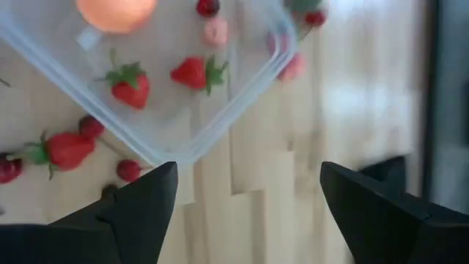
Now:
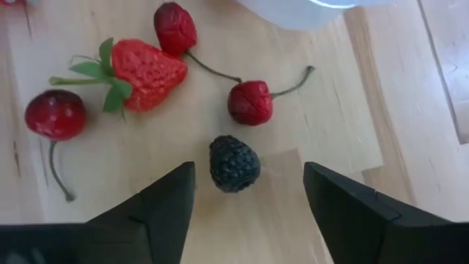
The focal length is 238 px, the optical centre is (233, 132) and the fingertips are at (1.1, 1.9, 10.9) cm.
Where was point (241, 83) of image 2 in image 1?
[125, 159]
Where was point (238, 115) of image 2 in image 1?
[120, 176]
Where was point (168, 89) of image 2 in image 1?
[82, 157]
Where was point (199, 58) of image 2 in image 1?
[105, 138]
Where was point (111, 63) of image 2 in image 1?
[47, 147]
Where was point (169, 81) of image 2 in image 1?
[83, 154]
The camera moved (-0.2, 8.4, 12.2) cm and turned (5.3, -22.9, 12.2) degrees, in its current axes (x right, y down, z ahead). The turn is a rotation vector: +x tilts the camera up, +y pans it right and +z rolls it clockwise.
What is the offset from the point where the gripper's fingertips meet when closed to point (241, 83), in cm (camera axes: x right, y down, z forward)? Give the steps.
Same point in image 1: (125, 159)
Lens distortion: small
Without the rotation = (125, 159) rotated by (-5.3, 22.9, -12.2) degrees = (235, 190)
Parallax in y = 190 − 83 = 107 px
Pixels from centre = 190 − 132 = 58 px
Depth = (focal length × move down − pixels from centre × move ahead) ÷ parallax = (238 × 8.4 − 58 × 12.2) ÷ 107 = (1999.2 − 707.6) ÷ 107 = 1291.6 ÷ 107 = 12.1 cm
Right of the camera = (x − centre x) × depth ÷ focal length = (241 − 233) × 12.1 ÷ 238 = 0.4 cm
Down from the camera = (y − centre y) × depth ÷ focal length = (83 − 132) × 12.1 ÷ 238 = -2.5 cm
From the fingertips = (right, down, depth) − fingertips = (0.4, -2.5, 12.1) − (1.1, 1.9, 10.9) = (-0.7, -4.4, 1.2) cm
Would closing now pinch that exact spot? no
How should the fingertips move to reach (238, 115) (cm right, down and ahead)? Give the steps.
Same point in image 1: (120, 176)
Lens distortion: small
Without the rotation = (120, 176) rotated by (-5.3, 22.9, -12.2) degrees = (234, 206)
Parallax in y = 206 − 115 = 91 px
Pixels from centre = 206 − 132 = 74 px
Depth = (focal length × move down − pixels from centre × move ahead) ÷ parallax = (238 × 8.4 − 74 × 12.2) ÷ 91 = (1999.2 − 902.8) ÷ 91 = 1096.4 ÷ 91 = 12.0 cm
Right of the camera = (x − centre x) × depth ÷ focal length = (238 − 233) × 12.0 ÷ 238 = 0.3 cm
Down from the camera = (y − centre y) × depth ÷ focal length = (115 − 132) × 12.0 ÷ 238 = -0.9 cm
From the fingertips = (right, down, depth) − fingertips = (0.3, -0.9, 12.0) − (1.1, 1.9, 10.9) = (-0.8, -2.8, 1.1) cm
Would closing now pinch that exact spot? no
